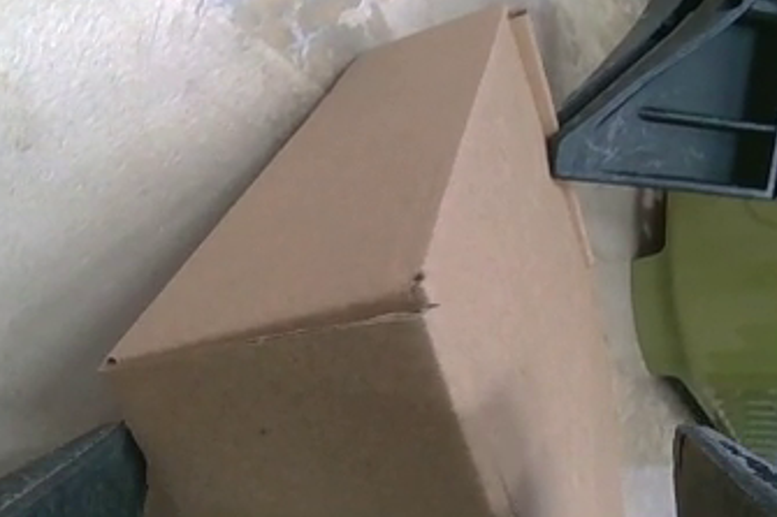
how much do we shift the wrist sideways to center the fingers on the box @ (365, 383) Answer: Close to 0.4 centimeters to the left.
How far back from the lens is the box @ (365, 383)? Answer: About 12.4 centimeters from the camera.
